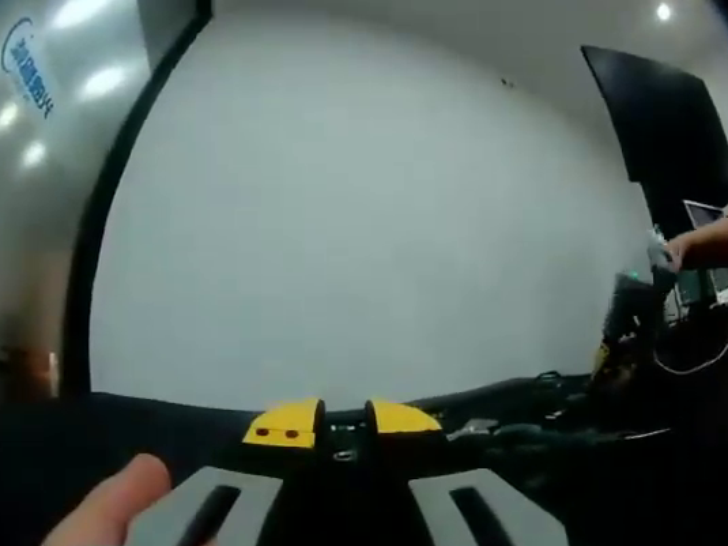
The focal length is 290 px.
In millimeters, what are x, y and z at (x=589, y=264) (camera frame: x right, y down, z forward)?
(1127, -39, 1111)

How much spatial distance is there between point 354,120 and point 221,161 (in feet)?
1.447

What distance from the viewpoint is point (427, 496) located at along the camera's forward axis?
5.0 cm

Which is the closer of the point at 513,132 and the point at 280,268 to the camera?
the point at 280,268

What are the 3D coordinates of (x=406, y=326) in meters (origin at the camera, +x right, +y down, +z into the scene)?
(0.107, 0.134, 0.715)

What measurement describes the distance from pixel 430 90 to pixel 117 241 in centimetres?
125.7

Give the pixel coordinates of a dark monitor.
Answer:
(666, 121)

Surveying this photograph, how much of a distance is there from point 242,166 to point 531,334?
3.410 ft

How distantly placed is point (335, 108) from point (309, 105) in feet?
0.284

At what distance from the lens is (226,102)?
71.6 cm

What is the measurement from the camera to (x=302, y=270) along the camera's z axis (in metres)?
0.667

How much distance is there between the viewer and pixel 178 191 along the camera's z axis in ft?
1.994

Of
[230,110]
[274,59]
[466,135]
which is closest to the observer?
[230,110]

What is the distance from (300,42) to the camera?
0.892 meters

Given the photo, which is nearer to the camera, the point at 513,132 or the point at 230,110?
the point at 230,110

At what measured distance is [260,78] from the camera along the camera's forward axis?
78.1 cm

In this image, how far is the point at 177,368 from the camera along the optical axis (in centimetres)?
51.3

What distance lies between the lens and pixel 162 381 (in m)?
0.491
